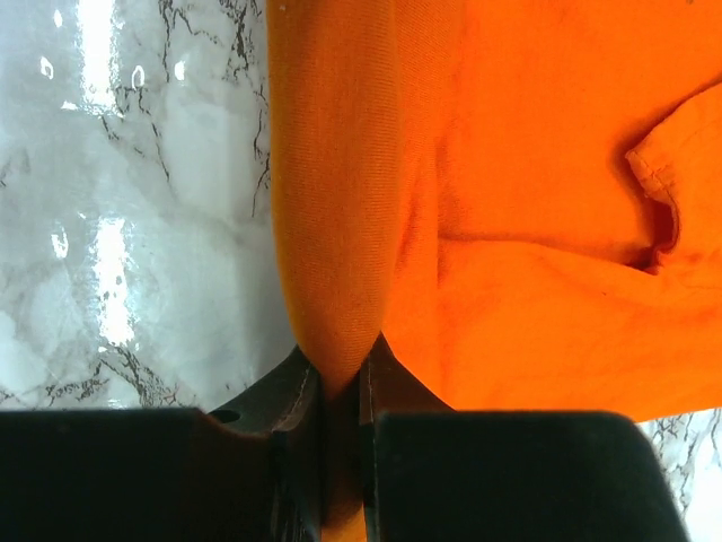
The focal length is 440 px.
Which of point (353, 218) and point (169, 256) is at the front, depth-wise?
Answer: point (353, 218)
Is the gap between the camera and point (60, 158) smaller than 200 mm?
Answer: yes
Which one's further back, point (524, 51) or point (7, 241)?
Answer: point (524, 51)
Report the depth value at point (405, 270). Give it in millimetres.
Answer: approximately 149 mm
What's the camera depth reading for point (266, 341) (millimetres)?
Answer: approximately 157 mm
